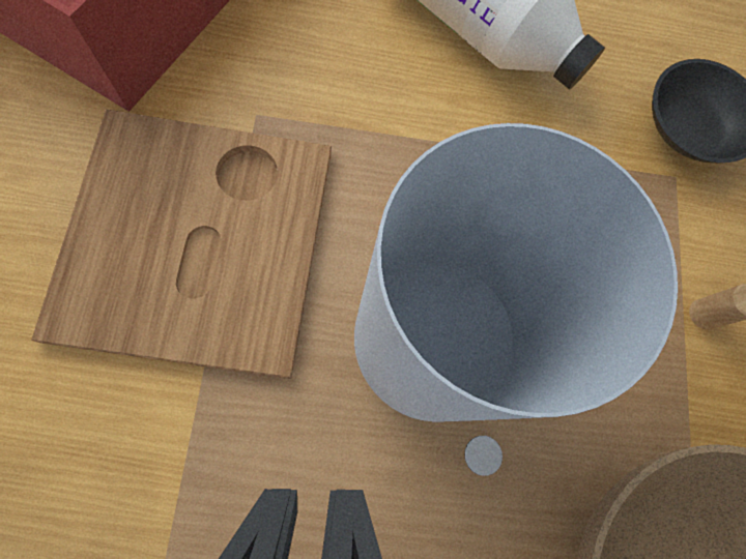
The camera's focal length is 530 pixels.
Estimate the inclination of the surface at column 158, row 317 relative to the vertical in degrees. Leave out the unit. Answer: 90
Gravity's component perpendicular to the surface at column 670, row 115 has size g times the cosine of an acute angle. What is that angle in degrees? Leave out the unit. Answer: 1
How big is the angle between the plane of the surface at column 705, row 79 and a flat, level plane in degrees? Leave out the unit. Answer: 55
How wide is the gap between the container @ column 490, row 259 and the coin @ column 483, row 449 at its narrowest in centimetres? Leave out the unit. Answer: 1.2
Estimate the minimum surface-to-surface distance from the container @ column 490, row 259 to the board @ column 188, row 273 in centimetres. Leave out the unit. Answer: 3.0
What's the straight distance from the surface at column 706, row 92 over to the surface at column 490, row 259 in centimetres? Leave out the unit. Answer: 21.2
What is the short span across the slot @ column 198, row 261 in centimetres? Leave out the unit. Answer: 2.0
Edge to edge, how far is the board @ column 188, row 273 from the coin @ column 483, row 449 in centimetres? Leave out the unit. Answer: 10.2
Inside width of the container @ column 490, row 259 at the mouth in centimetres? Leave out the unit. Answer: 9.1
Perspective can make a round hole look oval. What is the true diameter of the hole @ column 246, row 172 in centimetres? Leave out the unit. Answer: 3.6
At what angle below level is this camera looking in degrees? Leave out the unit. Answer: 73
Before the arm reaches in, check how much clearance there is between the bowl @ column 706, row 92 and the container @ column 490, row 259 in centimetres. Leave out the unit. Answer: 14.6
